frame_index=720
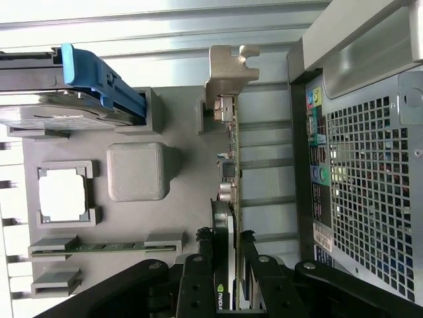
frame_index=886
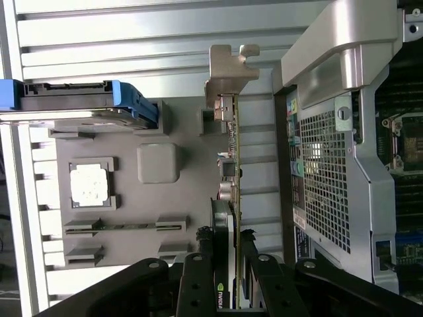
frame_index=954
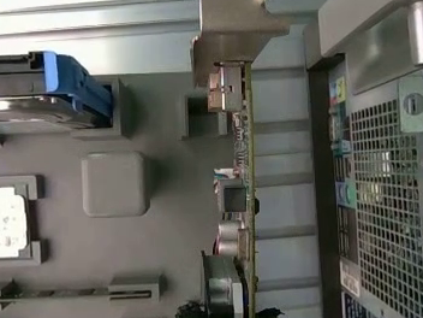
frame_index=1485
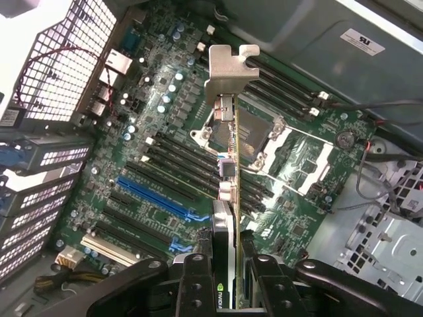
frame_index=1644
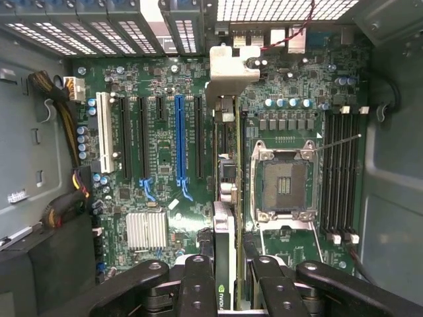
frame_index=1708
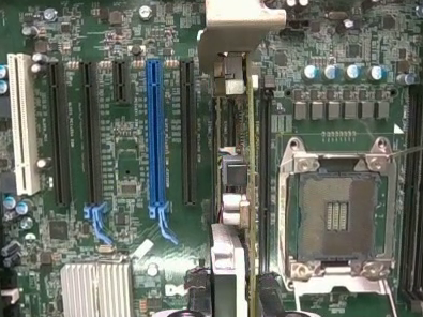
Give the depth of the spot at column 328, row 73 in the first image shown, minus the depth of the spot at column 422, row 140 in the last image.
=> -6.1 cm
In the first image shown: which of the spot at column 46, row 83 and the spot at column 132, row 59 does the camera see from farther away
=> the spot at column 132, row 59
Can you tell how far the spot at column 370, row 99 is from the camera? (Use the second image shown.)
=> around 17.9 cm
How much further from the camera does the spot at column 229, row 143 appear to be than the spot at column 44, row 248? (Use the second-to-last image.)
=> around 8.0 cm
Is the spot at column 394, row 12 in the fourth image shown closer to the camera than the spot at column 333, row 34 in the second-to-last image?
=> yep
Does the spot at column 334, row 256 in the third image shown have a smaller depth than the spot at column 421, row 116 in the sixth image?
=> nope
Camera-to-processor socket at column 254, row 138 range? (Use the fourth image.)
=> around 30.4 cm
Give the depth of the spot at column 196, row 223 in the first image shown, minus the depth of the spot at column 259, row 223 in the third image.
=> -8.7 cm
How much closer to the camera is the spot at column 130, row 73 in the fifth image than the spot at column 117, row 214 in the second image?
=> 4.7 cm
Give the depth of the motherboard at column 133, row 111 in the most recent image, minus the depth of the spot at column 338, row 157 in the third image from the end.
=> -4.6 cm
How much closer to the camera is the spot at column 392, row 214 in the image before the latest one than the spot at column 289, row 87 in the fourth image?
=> 4.5 cm
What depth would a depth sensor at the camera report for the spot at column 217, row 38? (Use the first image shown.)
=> around 26.7 cm
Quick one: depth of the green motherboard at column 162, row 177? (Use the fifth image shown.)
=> around 29.5 cm
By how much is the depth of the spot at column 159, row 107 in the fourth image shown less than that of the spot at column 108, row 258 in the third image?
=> 5.4 cm
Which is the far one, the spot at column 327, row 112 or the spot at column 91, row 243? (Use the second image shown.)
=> the spot at column 91, row 243
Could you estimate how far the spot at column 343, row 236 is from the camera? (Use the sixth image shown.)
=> around 27.6 cm
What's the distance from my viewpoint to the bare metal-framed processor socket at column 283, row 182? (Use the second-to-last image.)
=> around 29.5 cm
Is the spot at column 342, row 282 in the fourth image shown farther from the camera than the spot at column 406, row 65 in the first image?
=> nope
